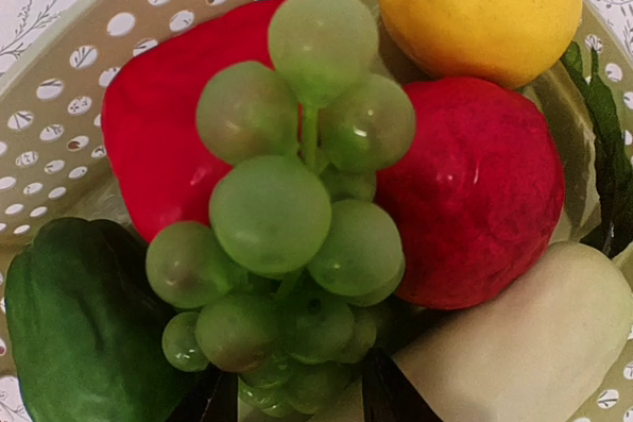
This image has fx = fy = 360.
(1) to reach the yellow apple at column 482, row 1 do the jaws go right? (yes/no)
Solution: yes
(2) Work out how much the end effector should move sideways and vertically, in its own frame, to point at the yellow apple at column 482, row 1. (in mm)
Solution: right 55 mm and up 97 mm
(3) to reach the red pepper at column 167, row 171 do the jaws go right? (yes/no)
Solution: no
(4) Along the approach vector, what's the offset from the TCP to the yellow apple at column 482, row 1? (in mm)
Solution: approx. 41 mm
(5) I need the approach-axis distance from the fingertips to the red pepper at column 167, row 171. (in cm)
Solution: approx. 1.6 cm
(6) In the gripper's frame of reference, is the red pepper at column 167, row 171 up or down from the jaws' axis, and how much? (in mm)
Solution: up 53 mm
